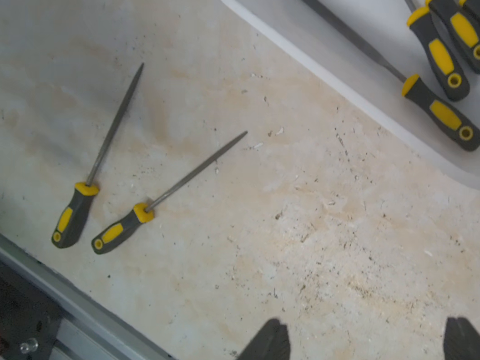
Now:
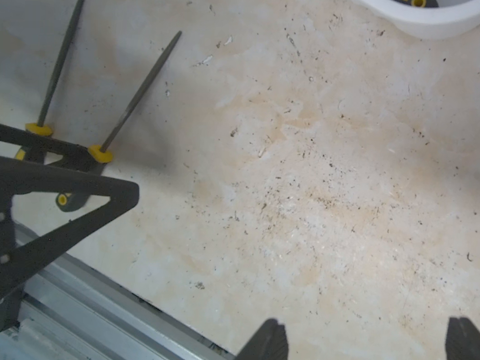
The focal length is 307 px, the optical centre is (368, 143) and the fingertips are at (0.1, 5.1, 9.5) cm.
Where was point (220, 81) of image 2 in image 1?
[269, 167]
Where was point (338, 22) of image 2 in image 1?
[386, 131]
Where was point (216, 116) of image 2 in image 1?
[263, 198]
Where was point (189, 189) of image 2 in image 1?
[231, 262]
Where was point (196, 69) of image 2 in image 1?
[246, 152]
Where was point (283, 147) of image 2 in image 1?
[325, 236]
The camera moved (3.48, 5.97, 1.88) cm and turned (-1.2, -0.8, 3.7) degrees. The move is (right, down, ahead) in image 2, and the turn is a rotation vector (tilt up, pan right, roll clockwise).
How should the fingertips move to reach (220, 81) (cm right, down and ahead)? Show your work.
In image 1: (269, 167)
Lens distortion: small, but non-square pixels can throw off triangulation
Estimated depth ≈ 22.5 cm
Right of the camera ≈ -10.9 cm
Down from the camera ≈ -4.2 cm
From the fingertips = (right, down, depth) - fingertips = (-10.9, -4.2, 22.5) - (0.1, 5.1, 9.5) = (-11.0, -9.3, 13.0) cm
Would closing now pinch that exact spot? no
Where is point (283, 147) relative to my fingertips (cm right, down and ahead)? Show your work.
In image 1: (325, 236)
Lens distortion: small, but non-square pixels can throw off triangulation
Estimated depth ≈ 21.5 cm
Right of the camera = (x - centre x) * depth / focal length = (283 - 368) * 21.5 / 307 = -6.0 cm
Down from the camera = (y - centre y) * depth / focal length = (147 - 143) * 21.5 / 307 = 0.3 cm
From the fingertips = (right, down, depth) - fingertips = (-6.0, 0.3, 21.5) - (0.1, 5.1, 9.5) = (-6.1, -4.8, 12.0) cm
Would closing now pinch that exact spot? no
